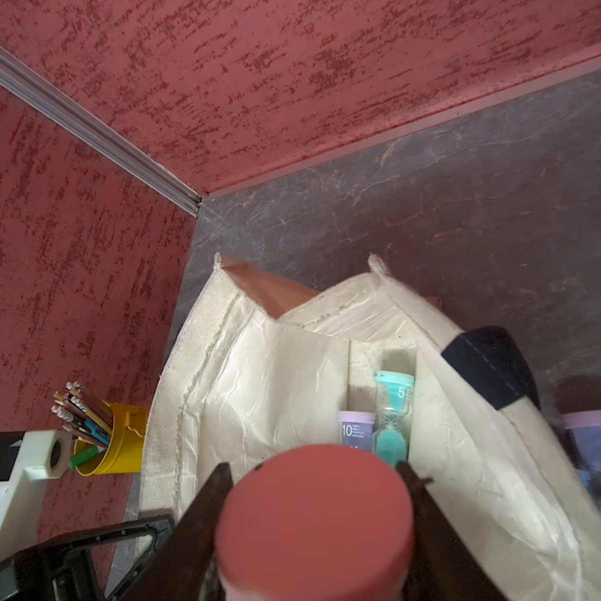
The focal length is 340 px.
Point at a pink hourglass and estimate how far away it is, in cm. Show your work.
Position in the image: (316, 526)
Edges: (218, 522), (413, 522)
Span in pixels = 413 - 218 = 195 px
Physical span ≈ 4.1 cm
Distance from the camera = focal length × physical span / span in pixels = 340 × 4.1 / 195 = 7.1 cm
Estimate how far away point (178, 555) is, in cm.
6.5
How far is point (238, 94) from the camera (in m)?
0.518
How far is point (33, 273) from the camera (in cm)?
53.1
